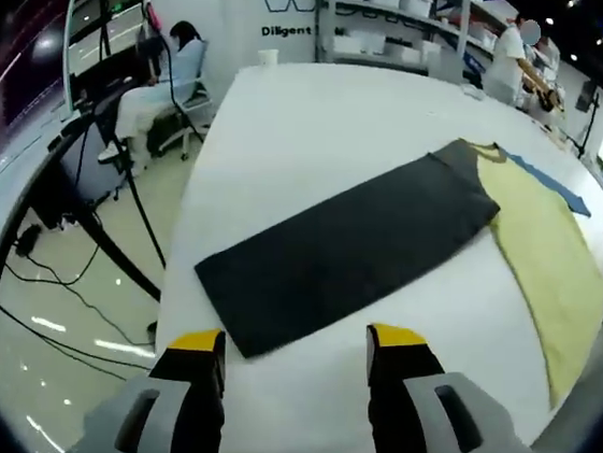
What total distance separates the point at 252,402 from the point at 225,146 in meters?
0.305

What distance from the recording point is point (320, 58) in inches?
76.22

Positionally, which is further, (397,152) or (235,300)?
(397,152)

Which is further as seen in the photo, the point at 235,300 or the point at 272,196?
the point at 272,196

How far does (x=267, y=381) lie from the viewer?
0.120 meters

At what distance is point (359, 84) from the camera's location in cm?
55.0

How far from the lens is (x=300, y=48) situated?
193.6 centimetres

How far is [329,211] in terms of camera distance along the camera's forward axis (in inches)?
8.37

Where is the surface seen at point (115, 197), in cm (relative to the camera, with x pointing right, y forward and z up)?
(-148.3, 136.6, 22.7)

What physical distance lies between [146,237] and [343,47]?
2.152 meters

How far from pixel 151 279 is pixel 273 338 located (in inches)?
45.69

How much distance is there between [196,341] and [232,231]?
0.405ft

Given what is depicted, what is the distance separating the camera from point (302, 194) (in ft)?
0.758

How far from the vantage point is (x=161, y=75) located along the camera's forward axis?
122.4cm

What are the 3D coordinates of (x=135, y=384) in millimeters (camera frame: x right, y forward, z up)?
(-56, 47, -54)

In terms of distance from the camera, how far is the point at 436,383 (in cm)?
5.3

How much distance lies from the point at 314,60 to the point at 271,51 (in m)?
1.903

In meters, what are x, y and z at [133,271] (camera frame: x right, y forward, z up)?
(-0.398, 0.429, -0.108)

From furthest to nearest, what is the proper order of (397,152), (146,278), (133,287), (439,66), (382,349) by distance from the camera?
(439,66) → (133,287) → (146,278) → (397,152) → (382,349)

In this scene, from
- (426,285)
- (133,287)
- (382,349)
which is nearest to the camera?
(382,349)

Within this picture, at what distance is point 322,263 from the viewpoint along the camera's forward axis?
17.7 cm

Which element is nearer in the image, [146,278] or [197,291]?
[197,291]

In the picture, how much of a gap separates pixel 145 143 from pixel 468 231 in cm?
201.9
